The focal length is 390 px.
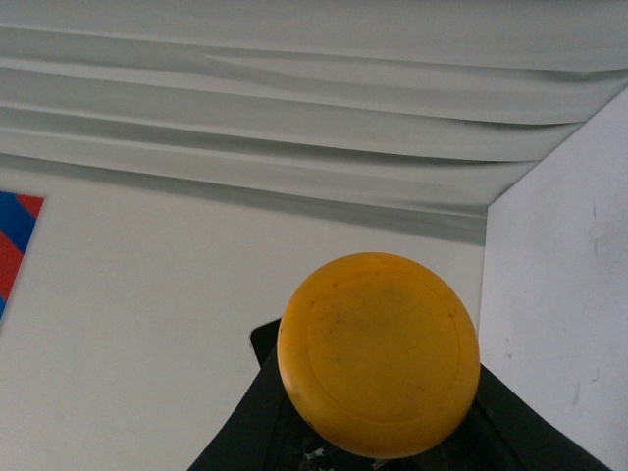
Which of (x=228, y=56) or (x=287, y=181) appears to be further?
(x=287, y=181)

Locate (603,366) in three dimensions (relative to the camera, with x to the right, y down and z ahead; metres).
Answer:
(0.331, 0.144, 0.443)

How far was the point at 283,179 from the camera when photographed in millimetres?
804

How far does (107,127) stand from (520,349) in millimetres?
786

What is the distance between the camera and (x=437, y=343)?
67 millimetres

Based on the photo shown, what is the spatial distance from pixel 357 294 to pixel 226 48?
17.37 inches

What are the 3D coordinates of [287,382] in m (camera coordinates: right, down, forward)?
(-0.005, 0.024, 0.066)

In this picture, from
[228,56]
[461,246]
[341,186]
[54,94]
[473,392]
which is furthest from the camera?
[461,246]

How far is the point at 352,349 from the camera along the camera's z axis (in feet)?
0.22

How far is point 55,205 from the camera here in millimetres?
938

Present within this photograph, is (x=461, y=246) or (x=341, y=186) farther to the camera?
(x=461, y=246)

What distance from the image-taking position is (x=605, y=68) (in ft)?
1.40

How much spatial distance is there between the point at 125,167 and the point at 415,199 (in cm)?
62.3

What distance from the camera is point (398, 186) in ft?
2.58

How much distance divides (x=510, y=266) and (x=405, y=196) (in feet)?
0.81

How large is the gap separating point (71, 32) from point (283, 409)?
50.0 cm

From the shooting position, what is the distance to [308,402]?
0.06 meters

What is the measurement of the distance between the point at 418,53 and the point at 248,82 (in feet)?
0.69

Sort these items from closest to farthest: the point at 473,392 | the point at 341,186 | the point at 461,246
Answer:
the point at 473,392 < the point at 341,186 < the point at 461,246

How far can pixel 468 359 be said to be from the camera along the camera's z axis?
0.221ft

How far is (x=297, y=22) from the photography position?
1.246ft

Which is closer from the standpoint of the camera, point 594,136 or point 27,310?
point 594,136

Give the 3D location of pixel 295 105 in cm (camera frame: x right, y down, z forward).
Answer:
(-2.6, -18.5, 53.5)
